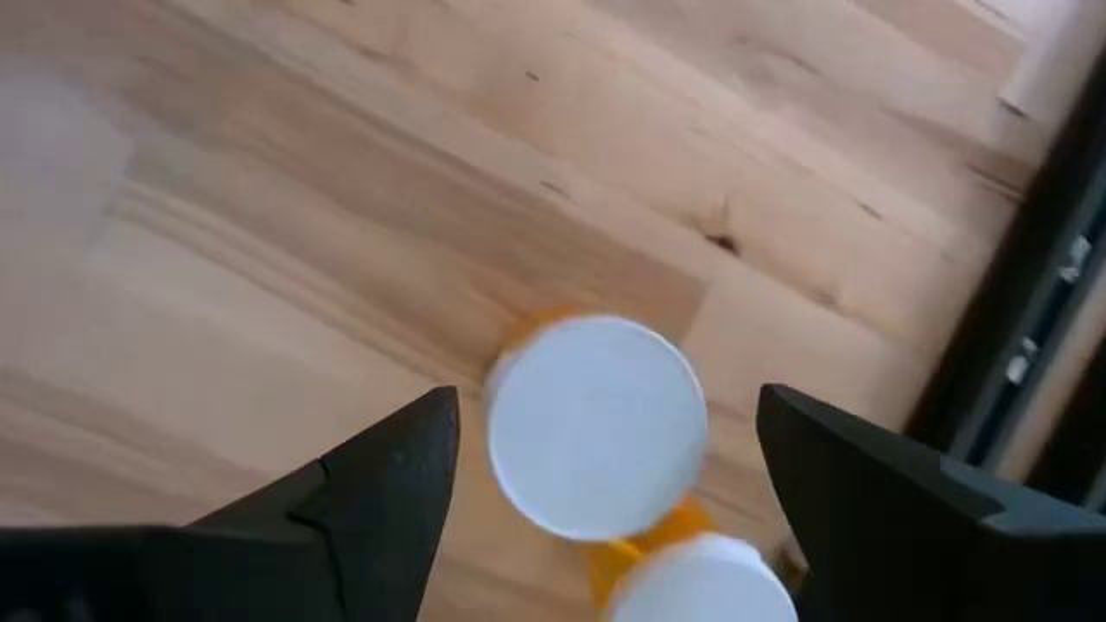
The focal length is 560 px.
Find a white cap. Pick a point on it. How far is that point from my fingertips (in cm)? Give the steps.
Where the fingertips would meet: pixel (618, 405), depth ≈ 10.9 cm
White cap: pixel (597, 406), depth ≈ 12.3 cm
Ahead = object depth − fingertip depth = 12.3 − 10.9 = 1.4 cm
Right of the fingertips ≈ -0.3 cm
Down from the fingertips ≈ 0.3 cm
Straight-line distance = √(ahead² + right² + down²) = √(1.4² + (-0.3)² + 0.3²) = 1.5 cm
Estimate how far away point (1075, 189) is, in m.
0.195
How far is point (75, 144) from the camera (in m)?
0.158
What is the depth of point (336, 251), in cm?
17.2
